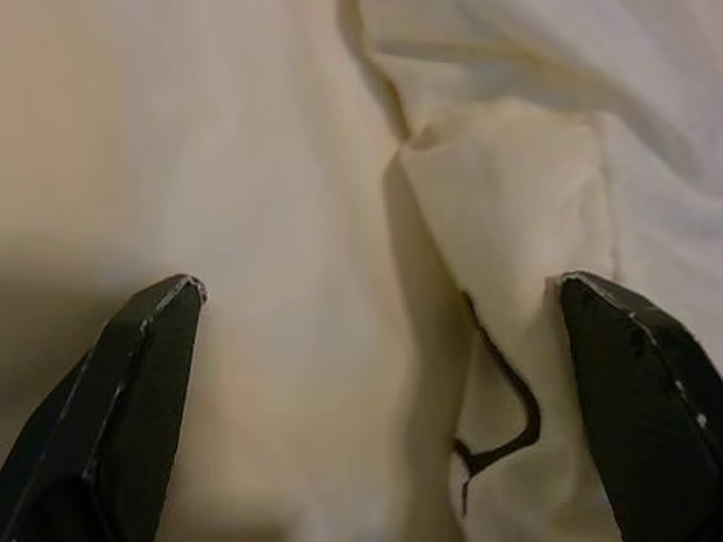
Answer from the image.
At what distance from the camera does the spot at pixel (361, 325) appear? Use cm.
approx. 13.3 cm
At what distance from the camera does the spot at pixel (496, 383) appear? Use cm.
approx. 11.8 cm
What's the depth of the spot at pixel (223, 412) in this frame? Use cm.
approx. 11.3 cm
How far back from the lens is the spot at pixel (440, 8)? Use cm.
approx. 13.7 cm
